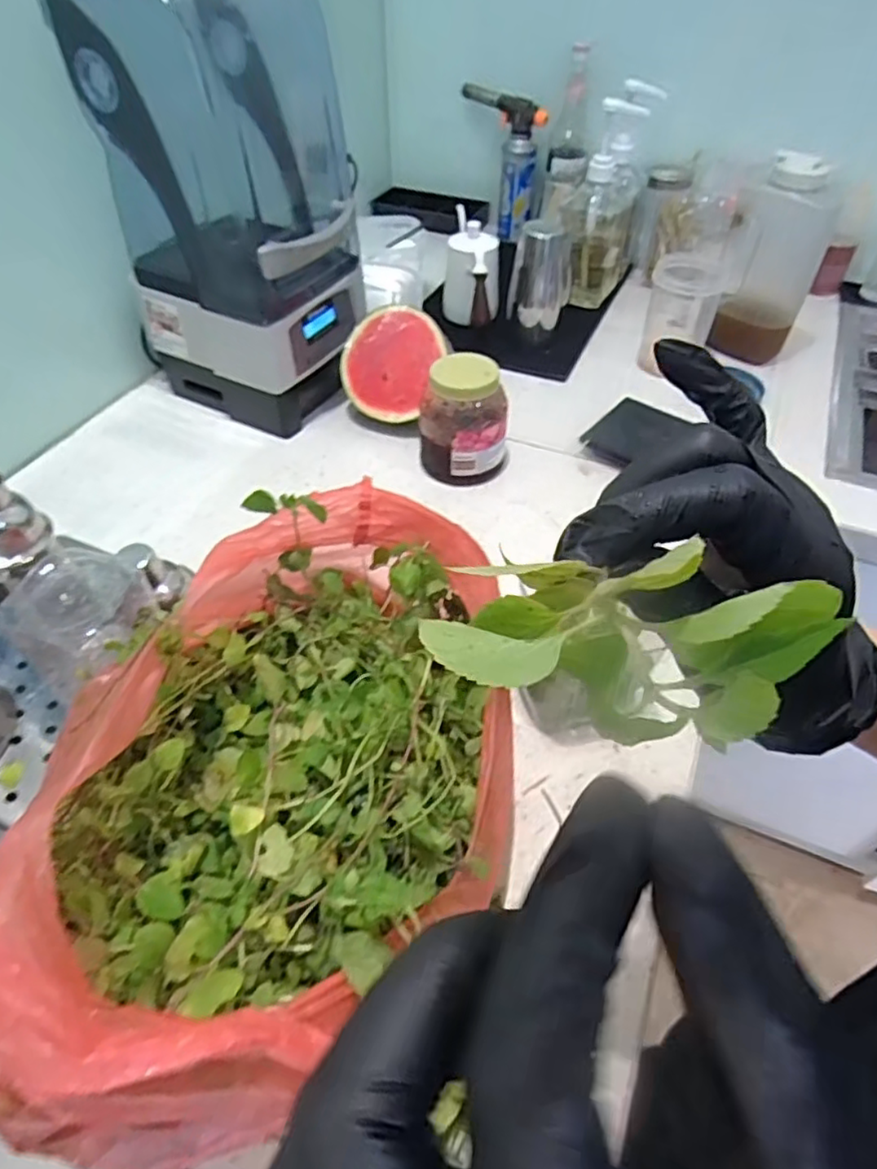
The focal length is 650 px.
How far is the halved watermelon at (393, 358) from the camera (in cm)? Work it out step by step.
Edges: (393, 306), (393, 425)
True span ≈ 16.0 cm
Span in the image = 425 − 306 = 119 px
Distance from the camera = focal length × true span / span in the image = 650 × 16.0 / 119 = 87.4 cm
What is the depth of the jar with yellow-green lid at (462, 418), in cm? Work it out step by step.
Edges: (462, 352), (462, 485)
True span ≈ 16.3 cm
Span in the image = 485 − 352 = 133 px
Distance from the camera = focal length × true span / span in the image = 650 × 16.3 / 133 = 79.7 cm
